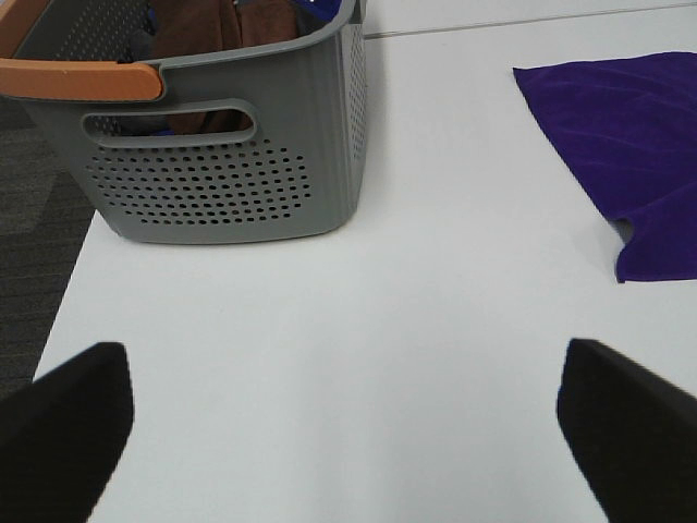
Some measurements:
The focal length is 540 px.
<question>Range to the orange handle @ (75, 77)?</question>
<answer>345 mm.</answer>
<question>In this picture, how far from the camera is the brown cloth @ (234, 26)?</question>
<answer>547 mm.</answer>
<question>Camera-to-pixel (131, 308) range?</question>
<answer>454 mm.</answer>
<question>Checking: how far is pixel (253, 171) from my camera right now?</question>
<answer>412 mm.</answer>
